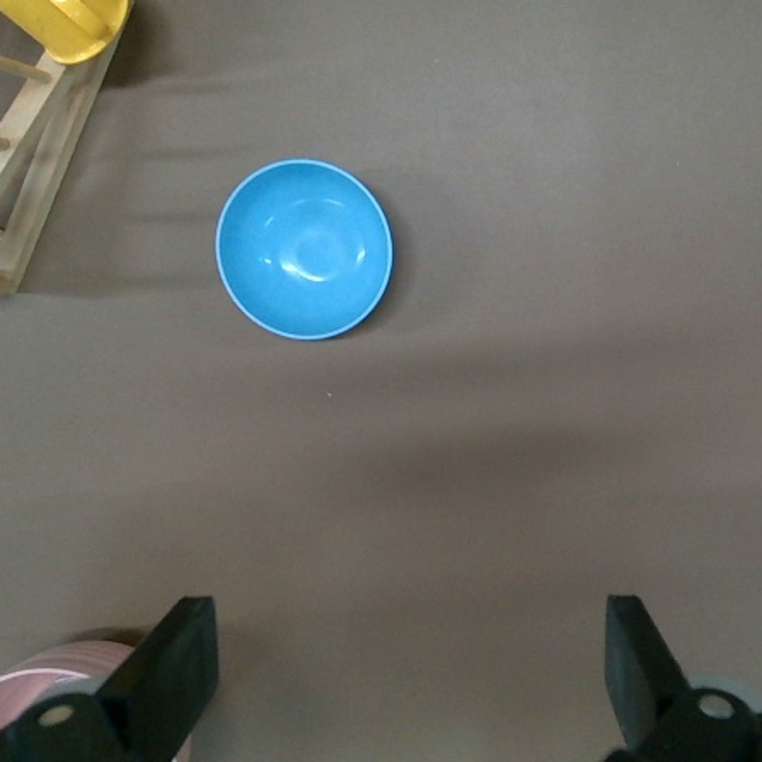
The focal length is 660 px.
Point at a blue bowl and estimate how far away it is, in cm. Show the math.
Location: (304, 242)
Edges: (304, 161), (304, 338)
Apparent size = 338 − 161 = 177 px
True size ≈ 13.5 cm
Distance = focal length × true size ÷ apparent size = 660 × 13.5 ÷ 177 = 50.3 cm
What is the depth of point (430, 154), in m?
0.528
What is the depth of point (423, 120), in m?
0.523
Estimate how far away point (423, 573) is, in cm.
59.9
